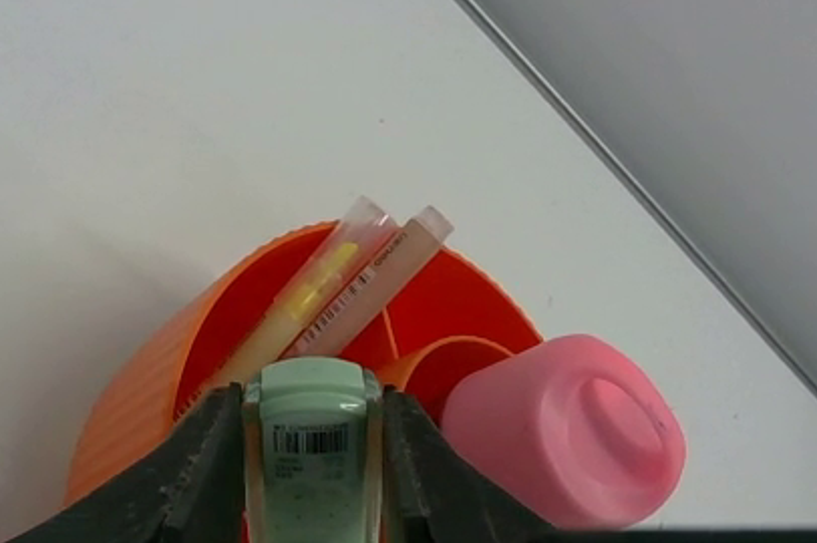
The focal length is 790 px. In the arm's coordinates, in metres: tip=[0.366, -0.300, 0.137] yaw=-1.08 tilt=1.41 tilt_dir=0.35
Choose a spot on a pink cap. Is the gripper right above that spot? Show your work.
Pink cap: at (568, 431)
Going straight down, the gripper lands at: (314, 412)
Offset right in the picture ~ 0.046 m
Offset up in the picture ~ -0.001 m
Picture right, in the arm's axes = (cos(yaw), sin(yaw)) = (cos(-1.08), sin(-1.08)) = (0.471, -0.882)
Picture up, in the arm's axes = (-sin(yaw), cos(yaw)) = (0.882, 0.471)
Move = offset right * picture right + offset up * picture up = 0.046 * (0.471, -0.882) + (-0.001) * (0.882, 0.471) = (0.021, -0.041) m
Goal = tip + move = (0.366, -0.300) + (0.021, -0.041) = (0.387, -0.341) m
Distance to move = sqrt(0.021**2 + (-0.041)**2) = 0.046 m
Lined up (within 0.02 m)? 0.046 >= 0.02, so no
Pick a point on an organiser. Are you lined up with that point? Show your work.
Organiser: at (145, 395)
Going straight down, the gripper lands at: (314, 412)
Offset right in the picture ~ -0.010 m
Offset up in the picture ~ 0.018 m
Picture right, in the arm's axes = (cos(yaw), sin(yaw)) = (cos(-1.08), sin(-1.08)) = (0.471, -0.882)
Picture up, in the arm's axes = (-sin(yaw), cos(yaw)) = (0.882, 0.471)
Move = offset right * picture right + offset up * picture up = -0.010 * (0.471, -0.882) + 0.018 * (0.882, 0.471) = (0.011, 0.017) m
Goal = tip + move = (0.366, -0.300) + (0.011, 0.017) = (0.377, -0.283) m
Distance to move = sqrt(0.011**2 + 0.017**2) = 0.02025 m
Lined up (within 0.02 m)? 0.02025 >= 0.02, so no
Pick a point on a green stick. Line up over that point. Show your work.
Green stick: at (312, 525)
Going straight down, the gripper lands at: (314, 412)
Offset right in the picture ~ 0.006 m
Offset up in the picture ~ -0.019 m
Picture right, in the arm's axes = (cos(yaw), sin(yaw)) = (cos(-1.08), sin(-1.08)) = (0.471, -0.882)
Picture up, in the arm's axes = (-sin(yaw), cos(yaw)) = (0.882, 0.471)
Move = offset right * picture right + offset up * picture up = 0.006 * (0.471, -0.882) + (-0.019) * (0.882, 0.471) = (-0.014, -0.014) m
Goal = tip + move = (0.366, -0.300) + (-0.014, -0.014) = (0.352, -0.314) m
Distance to move = sqrt((-0.014)**2 + (-0.014)**2) = 0.01980 m
Lined up to begin with (within 0.02 m)? 0.01980 < 0.02, so yes
